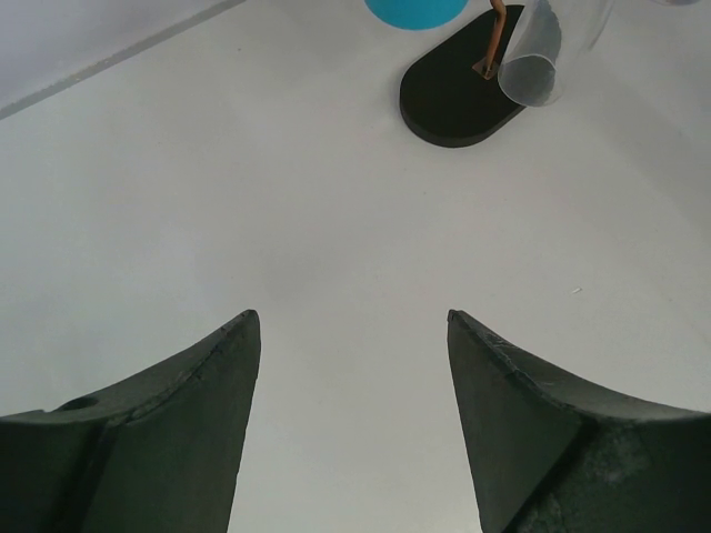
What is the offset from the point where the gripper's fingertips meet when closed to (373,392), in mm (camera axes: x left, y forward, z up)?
(-16, 244, -95)

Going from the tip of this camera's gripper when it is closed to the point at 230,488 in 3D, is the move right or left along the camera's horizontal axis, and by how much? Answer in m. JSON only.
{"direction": "left", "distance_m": 0.032}

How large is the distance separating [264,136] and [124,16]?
249mm

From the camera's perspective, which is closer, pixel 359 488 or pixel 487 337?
pixel 487 337

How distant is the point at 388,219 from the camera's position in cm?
44.9

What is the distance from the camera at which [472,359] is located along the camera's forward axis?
11.7cm

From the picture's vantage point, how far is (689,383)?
1.254 ft

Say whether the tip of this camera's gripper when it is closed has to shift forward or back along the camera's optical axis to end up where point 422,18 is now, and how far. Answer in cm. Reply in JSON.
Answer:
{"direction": "forward", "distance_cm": 15.6}

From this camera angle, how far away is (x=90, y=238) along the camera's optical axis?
458mm

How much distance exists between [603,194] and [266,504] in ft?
1.45

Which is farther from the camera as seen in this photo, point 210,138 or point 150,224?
point 210,138

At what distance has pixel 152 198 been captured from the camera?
0.47m

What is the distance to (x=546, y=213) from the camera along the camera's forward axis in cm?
44.2

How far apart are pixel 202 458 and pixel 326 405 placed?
0.31 m

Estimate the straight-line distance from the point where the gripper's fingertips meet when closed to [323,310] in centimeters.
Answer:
27.4

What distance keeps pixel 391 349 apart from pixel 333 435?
0.09m

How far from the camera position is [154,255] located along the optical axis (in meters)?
0.45

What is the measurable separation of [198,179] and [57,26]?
10.05 inches

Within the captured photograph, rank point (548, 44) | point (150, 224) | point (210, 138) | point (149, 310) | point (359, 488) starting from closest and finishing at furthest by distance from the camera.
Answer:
point (548, 44), point (359, 488), point (149, 310), point (150, 224), point (210, 138)

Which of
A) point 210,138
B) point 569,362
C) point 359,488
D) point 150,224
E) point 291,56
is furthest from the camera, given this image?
point 291,56

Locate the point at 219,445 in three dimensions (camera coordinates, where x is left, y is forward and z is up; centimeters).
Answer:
(3.4, 10.6, -4.4)

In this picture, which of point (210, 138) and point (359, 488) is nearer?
point (359, 488)

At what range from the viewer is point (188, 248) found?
0.45 meters

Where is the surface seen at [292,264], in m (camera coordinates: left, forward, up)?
(0.067, 0.438, 0.003)

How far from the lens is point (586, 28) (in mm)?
277

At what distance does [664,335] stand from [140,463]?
18.07 inches

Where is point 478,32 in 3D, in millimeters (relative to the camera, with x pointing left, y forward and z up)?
(-142, 508, 279)
